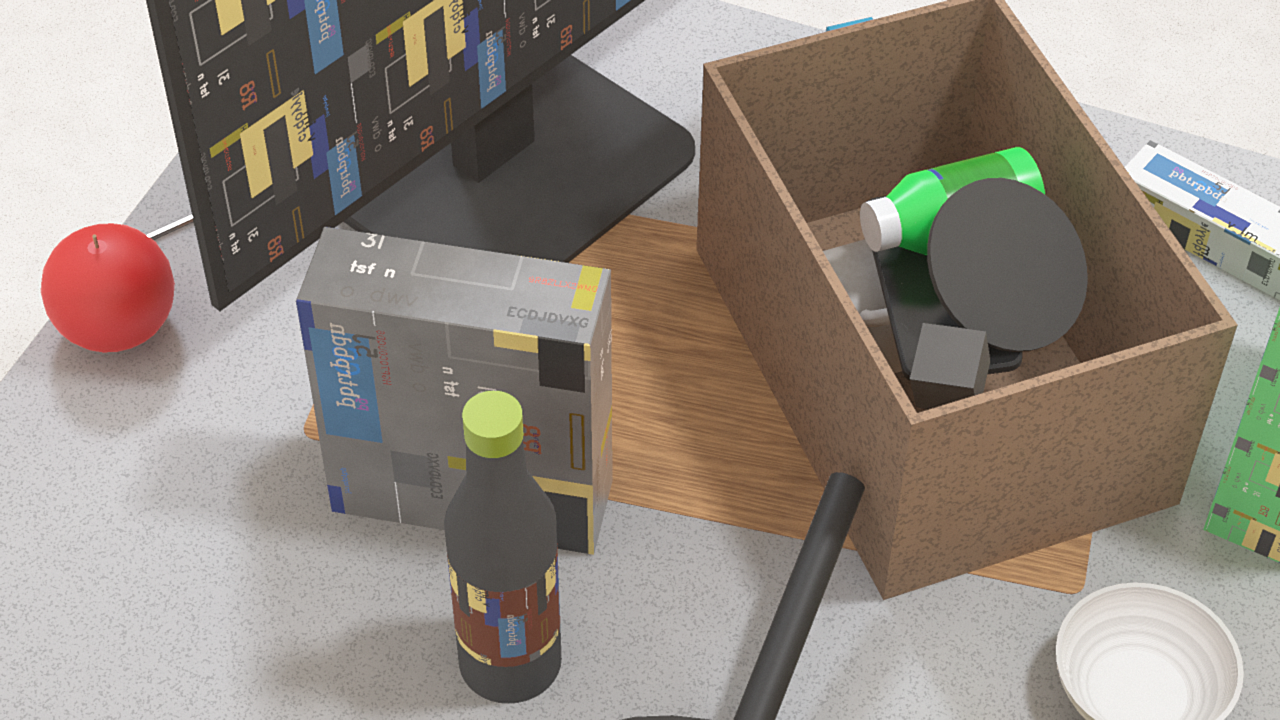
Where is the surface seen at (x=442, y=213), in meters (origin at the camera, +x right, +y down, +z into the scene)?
(-0.133, -0.099, 1.523)

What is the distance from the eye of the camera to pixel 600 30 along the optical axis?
1.536 m

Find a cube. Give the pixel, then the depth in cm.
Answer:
(948,365), 126.3 cm

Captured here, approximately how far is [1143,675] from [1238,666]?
5.8cm

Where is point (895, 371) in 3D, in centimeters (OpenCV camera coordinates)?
(16.0, 0.7, 141.3)

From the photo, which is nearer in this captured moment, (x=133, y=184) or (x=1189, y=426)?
(x=1189, y=426)

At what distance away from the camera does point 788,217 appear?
51.56 inches

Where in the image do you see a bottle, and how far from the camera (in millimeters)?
[502,560], 1185 millimeters

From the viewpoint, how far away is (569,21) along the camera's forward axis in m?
1.499

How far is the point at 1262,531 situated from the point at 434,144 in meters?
0.570

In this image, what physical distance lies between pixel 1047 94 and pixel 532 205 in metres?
0.357

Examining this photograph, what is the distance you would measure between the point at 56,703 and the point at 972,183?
23.97 inches

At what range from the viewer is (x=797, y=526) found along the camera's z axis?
1372 millimetres

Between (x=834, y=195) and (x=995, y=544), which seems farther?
(x=834, y=195)

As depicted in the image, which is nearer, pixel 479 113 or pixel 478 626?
pixel 478 626

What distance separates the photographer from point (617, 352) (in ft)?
4.787

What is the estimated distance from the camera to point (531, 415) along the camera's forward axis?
4.144ft

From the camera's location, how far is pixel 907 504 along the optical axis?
1267mm

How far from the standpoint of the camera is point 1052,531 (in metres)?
1.352
